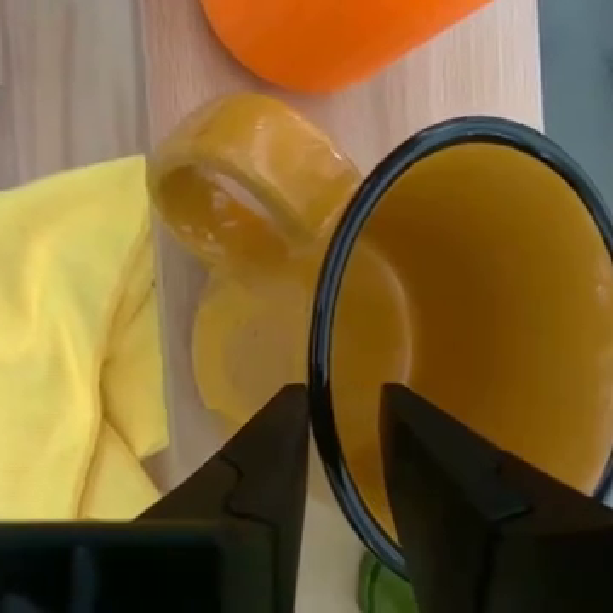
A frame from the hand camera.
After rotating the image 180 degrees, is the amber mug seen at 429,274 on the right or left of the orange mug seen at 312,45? left
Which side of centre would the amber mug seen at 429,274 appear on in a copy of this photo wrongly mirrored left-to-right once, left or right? left
